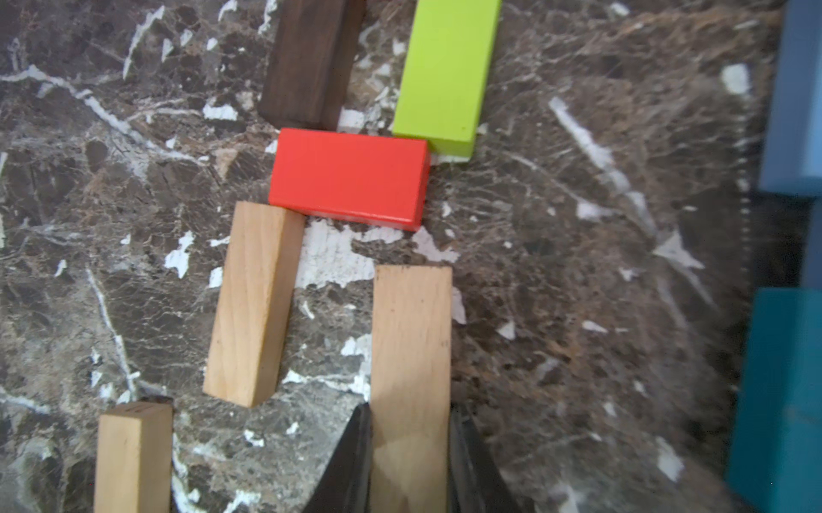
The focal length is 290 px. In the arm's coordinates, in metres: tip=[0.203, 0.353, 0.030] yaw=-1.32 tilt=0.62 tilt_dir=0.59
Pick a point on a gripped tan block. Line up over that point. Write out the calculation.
Gripped tan block: pixel (411, 338)
Going straight down, the gripper lands at: (409, 421)
Error right in the picture ≈ 0.003 m
Error up in the picture ≈ 0.026 m
Picture right, in the arm's axes = (cos(yaw), sin(yaw)) = (cos(-1.32), sin(-1.32)) = (0.248, -0.969)
Picture up, in the arm's axes = (-sin(yaw), cos(yaw)) = (0.969, 0.248)
Move = error right × picture right + error up × picture up = 0.003 × (0.248, -0.969) + 0.026 × (0.969, 0.248) = (0.026, 0.004) m
New position = tip + move = (0.203, 0.353) + (0.026, 0.004) = (0.229, 0.357) m
Length of the move = √(0.026² + 0.004²) = 0.026 m
Already lined up (within 0.02 m)? 0.026 ≥ 0.02, so no
